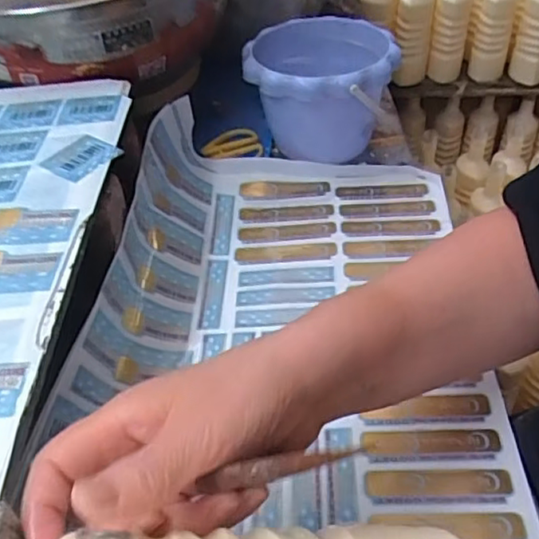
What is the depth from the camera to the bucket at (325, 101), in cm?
62.7
